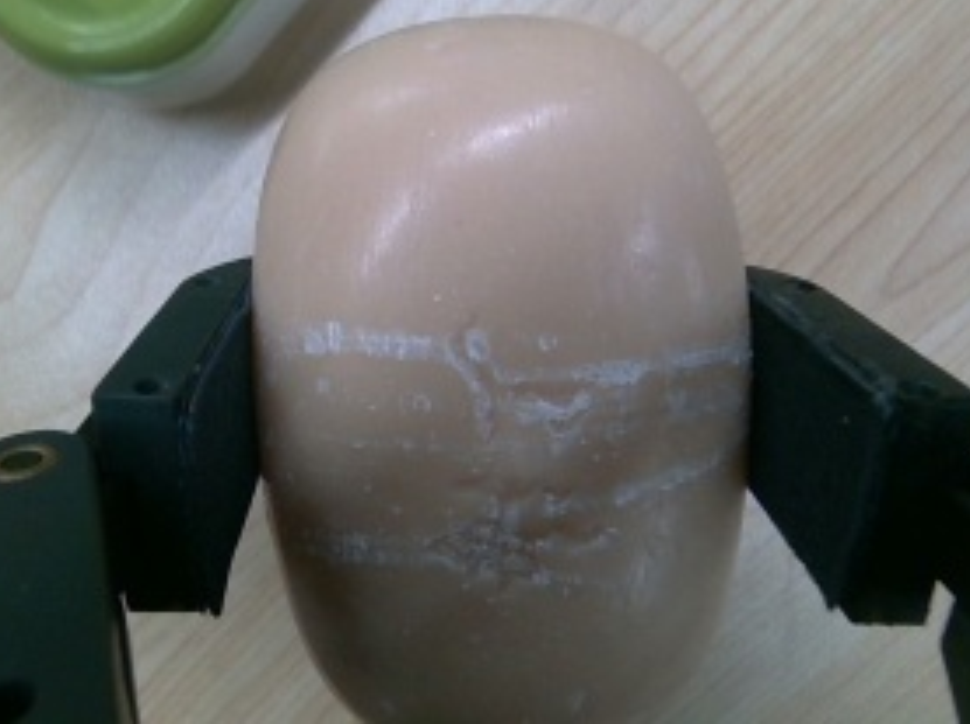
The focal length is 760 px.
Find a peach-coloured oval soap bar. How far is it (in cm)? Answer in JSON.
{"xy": [502, 278], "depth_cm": 6.7}
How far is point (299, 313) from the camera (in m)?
0.07
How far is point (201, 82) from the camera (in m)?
0.12
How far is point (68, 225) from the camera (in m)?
0.15
